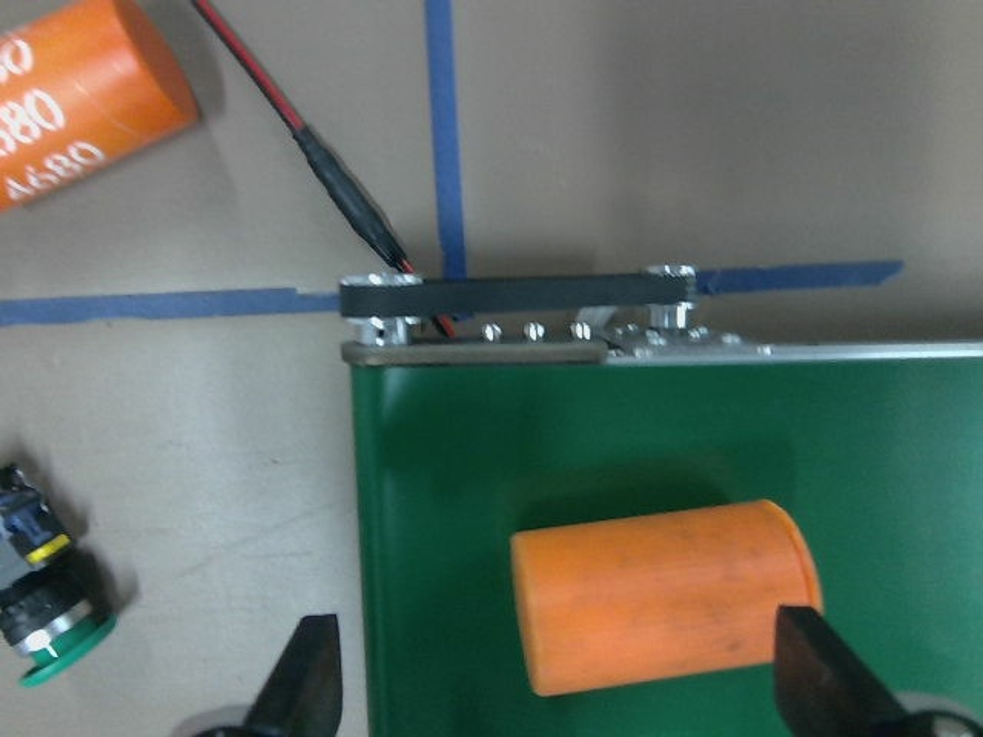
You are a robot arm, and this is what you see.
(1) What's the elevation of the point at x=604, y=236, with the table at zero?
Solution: 0.0 centimetres
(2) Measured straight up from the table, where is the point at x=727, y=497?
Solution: 7.1 centimetres
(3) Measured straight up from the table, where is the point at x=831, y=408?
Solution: 7.1 centimetres
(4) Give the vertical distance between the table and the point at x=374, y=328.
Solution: 7.1 centimetres
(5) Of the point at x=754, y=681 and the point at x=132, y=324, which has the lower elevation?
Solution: The point at x=132, y=324
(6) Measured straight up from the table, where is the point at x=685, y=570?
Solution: 9.7 centimetres
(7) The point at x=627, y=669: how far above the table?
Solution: 10.1 centimetres
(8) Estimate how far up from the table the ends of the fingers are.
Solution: 14.1 centimetres
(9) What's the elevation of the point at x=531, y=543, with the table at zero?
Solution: 8.3 centimetres
